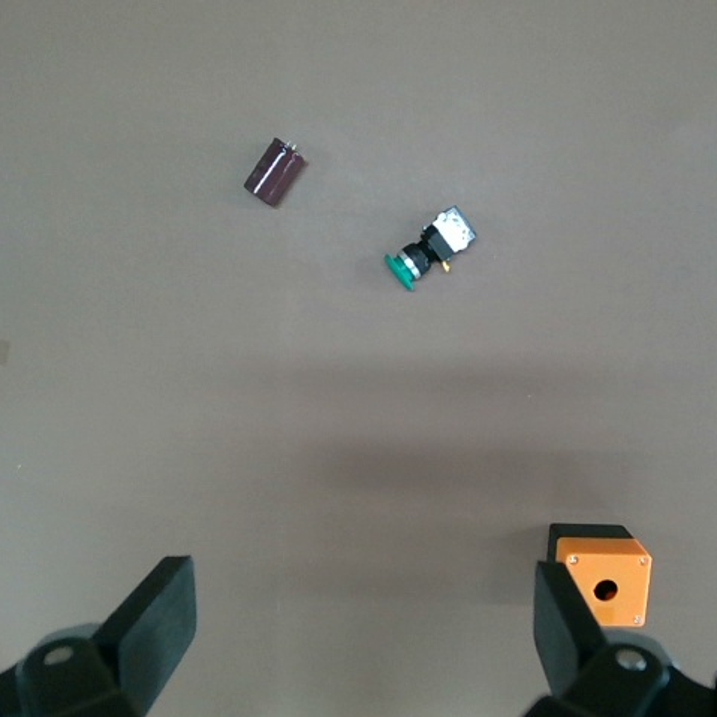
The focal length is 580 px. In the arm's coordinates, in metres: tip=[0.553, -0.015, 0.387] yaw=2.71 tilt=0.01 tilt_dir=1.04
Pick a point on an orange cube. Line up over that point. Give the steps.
Orange cube: at (606, 577)
Going straight down, the gripper lands at: (393, 371)
Error right in the picture ≈ 0.191 m
Error up in the picture ≈ -0.184 m
Picture right, in the arm's axes = (cos(yaw), sin(yaw)) = (cos(2.71), sin(2.71)) = (-0.908, 0.418)
Picture up, in the arm's axes = (-sin(yaw), cos(yaw)) = (-0.418, -0.908)
Move = error right × picture right + error up × picture up = 0.191 × (-0.908, 0.418) + (-0.184) × (-0.418, -0.908) = (-0.097, 0.247) m
Goal = tip + move = (0.553, -0.015) + (-0.097, 0.247) = (0.456, 0.232) m
Length of the move = √((-0.097)² + 0.247²) = 0.265 m
Already lined up (within 0.02 m)? 0.265 ≥ 0.02, so no
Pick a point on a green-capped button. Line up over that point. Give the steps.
Green-capped button: at (425, 255)
Going straight down, the gripper lands at: (393, 371)
Error right in the picture ≈ 0.030 m
Error up in the picture ≈ 0.106 m
Picture right, in the arm's axes = (cos(yaw), sin(yaw)) = (cos(2.71), sin(2.71)) = (-0.908, 0.418)
Picture up, in the arm's axes = (-sin(yaw), cos(yaw)) = (-0.418, -0.908)
Move = error right × picture right + error up × picture up = 0.030 × (-0.908, 0.418) + 0.106 × (-0.418, -0.908) = (-0.072, -0.084) m
Goal = tip + move = (0.553, -0.015) + (-0.072, -0.084) = (0.481, -0.099) m
Length of the move = √((-0.072)² + (-0.084)²) = 0.111 m
Already lined up (within 0.02 m)? 0.111 ≥ 0.02, so no
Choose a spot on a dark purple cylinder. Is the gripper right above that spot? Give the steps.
Dark purple cylinder: at (276, 169)
Going straight down, the gripper lands at: (393, 371)
Error right in the picture ≈ -0.098 m
Error up in the picture ≈ 0.181 m
Picture right, in the arm's axes = (cos(yaw), sin(yaw)) = (cos(2.71), sin(2.71)) = (-0.908, 0.418)
Picture up, in the arm's axes = (-sin(yaw), cos(yaw)) = (-0.418, -0.908)
Move = error right × picture right + error up × picture up = -0.098 × (-0.908, 0.418) + 0.181 × (-0.418, -0.908) = (0.013, -0.205) m
Goal = tip + move = (0.553, -0.015) + (0.013, -0.205) = (0.566, -0.220) m
Length of the move = √(0.013² + (-0.205)²) = 0.205 m
Lined up (within 0.02 m)? 0.205 ≥ 0.02, so no
